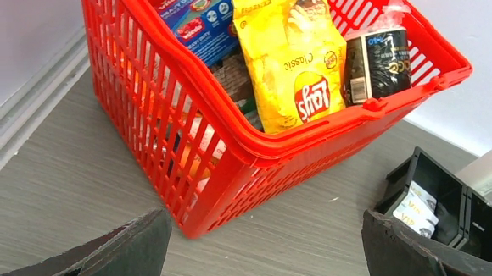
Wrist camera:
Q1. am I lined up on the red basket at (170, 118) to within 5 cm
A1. Nope.

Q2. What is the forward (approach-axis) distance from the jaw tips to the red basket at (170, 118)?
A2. Roughly 0.150 m.

